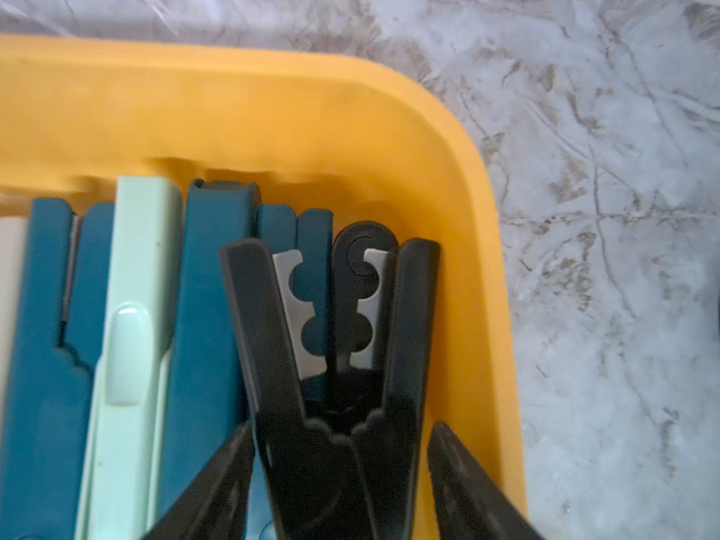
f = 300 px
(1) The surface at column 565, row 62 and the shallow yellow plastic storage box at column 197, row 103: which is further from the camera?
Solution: The more distant is the surface at column 565, row 62.
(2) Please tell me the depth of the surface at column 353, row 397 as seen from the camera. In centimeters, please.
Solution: 11.2 centimeters.
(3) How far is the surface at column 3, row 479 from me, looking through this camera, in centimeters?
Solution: That's 10.1 centimeters.
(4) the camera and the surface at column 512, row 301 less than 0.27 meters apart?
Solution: Yes.
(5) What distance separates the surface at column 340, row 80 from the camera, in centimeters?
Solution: I'd say 9.5 centimeters.
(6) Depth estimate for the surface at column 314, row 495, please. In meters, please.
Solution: The camera is 0.091 meters from the surface at column 314, row 495.
